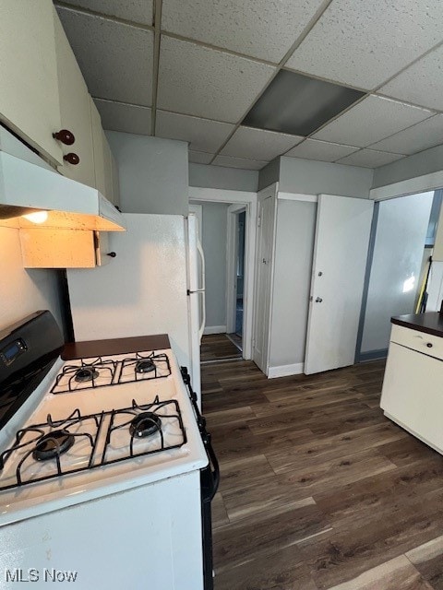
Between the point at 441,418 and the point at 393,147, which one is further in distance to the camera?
the point at 393,147

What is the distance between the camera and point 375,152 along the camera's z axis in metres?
2.20

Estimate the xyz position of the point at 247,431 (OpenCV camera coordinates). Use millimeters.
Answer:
(215, 1121, 1907)

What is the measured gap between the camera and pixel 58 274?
1560mm

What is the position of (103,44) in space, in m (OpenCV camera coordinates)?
(-0.54, -1.14, 1.06)

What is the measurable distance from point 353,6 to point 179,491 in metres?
1.75

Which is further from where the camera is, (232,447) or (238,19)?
(232,447)

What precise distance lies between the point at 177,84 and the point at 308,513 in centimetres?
253

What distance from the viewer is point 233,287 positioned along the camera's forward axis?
13.2 feet

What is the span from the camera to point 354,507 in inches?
53.2

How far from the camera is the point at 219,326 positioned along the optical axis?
4.16 metres

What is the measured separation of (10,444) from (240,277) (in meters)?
5.54

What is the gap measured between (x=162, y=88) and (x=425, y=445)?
3061 millimetres

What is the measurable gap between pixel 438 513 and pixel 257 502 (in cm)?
103

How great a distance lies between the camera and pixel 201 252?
5.82ft

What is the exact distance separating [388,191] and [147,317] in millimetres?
2761

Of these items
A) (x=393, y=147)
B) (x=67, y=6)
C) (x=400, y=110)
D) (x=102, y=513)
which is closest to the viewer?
(x=102, y=513)

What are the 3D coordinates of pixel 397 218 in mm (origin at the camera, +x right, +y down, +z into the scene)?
(2140, -927, 2838)

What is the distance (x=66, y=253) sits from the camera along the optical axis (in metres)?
1.18

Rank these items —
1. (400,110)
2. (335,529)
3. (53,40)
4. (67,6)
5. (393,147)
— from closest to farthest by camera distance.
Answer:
(53,40)
(67,6)
(335,529)
(400,110)
(393,147)

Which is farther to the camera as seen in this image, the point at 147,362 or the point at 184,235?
the point at 184,235

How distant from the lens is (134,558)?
0.60 meters

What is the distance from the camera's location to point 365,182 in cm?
266
